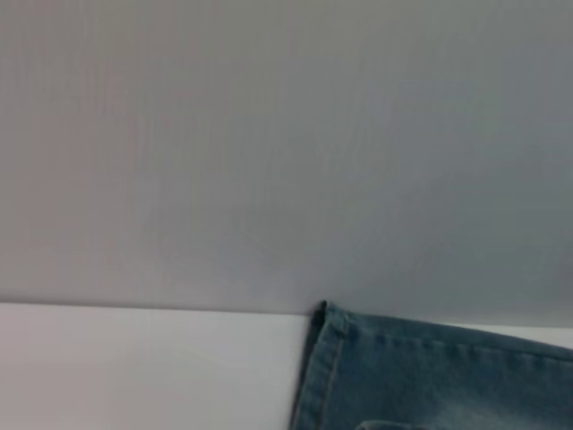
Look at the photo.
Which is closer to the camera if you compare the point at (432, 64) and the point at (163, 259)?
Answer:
The point at (432, 64)
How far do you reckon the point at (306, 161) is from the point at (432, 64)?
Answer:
0.083 m
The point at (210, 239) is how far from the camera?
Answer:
0.340 m
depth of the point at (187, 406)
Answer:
0.305 m
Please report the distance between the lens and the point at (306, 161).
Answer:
0.309 m
